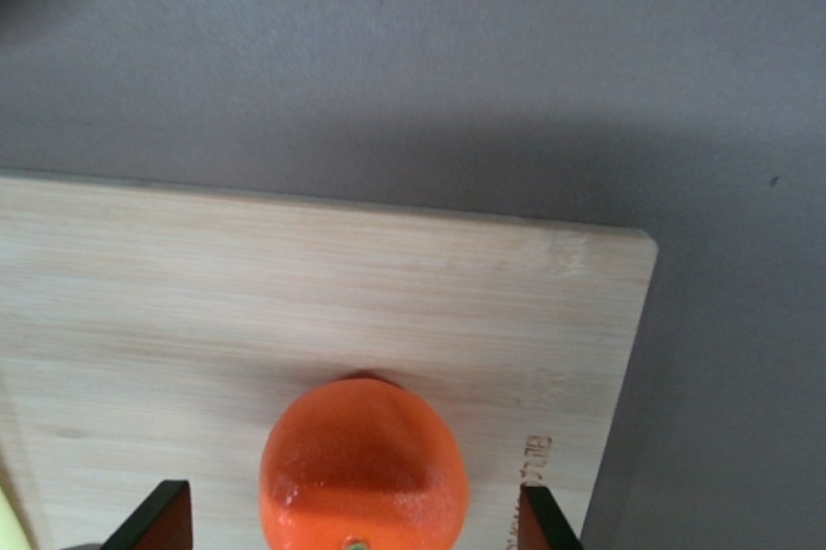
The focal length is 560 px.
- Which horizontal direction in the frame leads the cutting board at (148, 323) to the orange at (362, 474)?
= right
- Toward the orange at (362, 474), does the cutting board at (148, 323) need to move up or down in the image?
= down
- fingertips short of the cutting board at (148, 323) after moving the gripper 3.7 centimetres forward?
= Yes.
